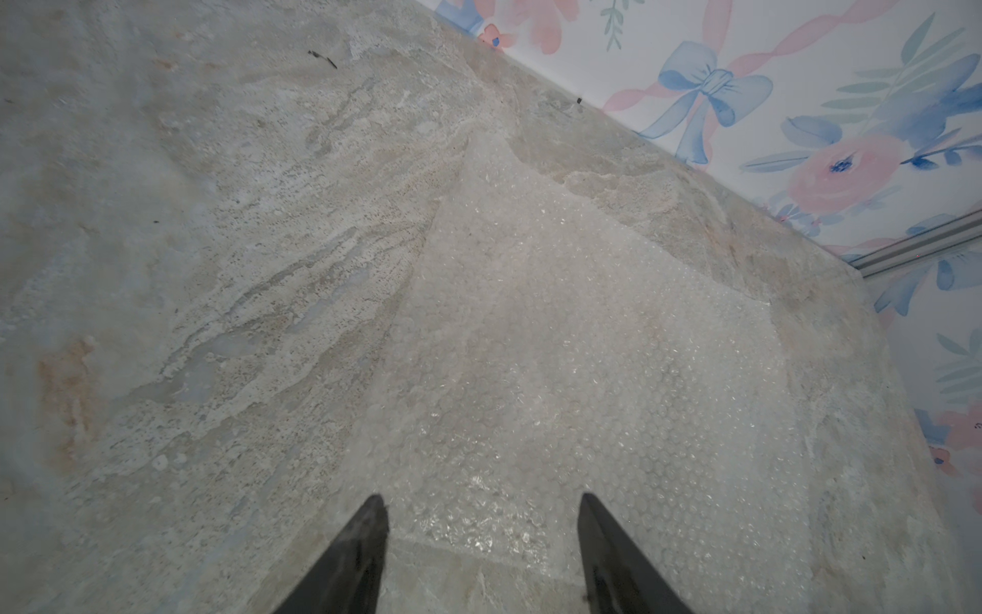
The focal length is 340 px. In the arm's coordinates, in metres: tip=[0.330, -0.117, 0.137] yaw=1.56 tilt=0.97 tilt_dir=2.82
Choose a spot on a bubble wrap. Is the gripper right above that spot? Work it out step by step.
Bubble wrap: at (558, 345)
Where the gripper would land: (396, 494)
Error right in the image ≈ 0.119 m
Error up in the image ≈ 0.099 m
Image right, in the arm's axes = (cos(yaw), sin(yaw)) = (cos(1.56), sin(1.56)) = (0.011, 1.000)
Image up, in the arm's axes = (-sin(yaw), cos(yaw)) = (-1.000, 0.011)
Move = error right × image right + error up × image up = 0.119 × (0.011, 1.000) + 0.099 × (-1.000, 0.011) = (-0.098, 0.120) m
New position = tip + move = (0.330, -0.117) + (-0.098, 0.120) = (0.232, 0.003) m
Distance to move = √((-0.098)² + 0.120²) = 0.155 m
Lined up (within 0.02 m)? 0.155 ≥ 0.02, so no
